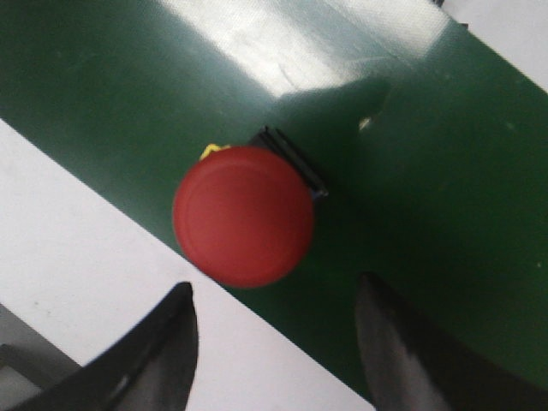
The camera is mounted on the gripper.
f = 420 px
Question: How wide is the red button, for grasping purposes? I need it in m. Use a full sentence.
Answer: The width of the red button is 0.038 m.

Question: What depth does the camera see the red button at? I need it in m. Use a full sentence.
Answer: The red button has a depth from the camera of 0.109 m.

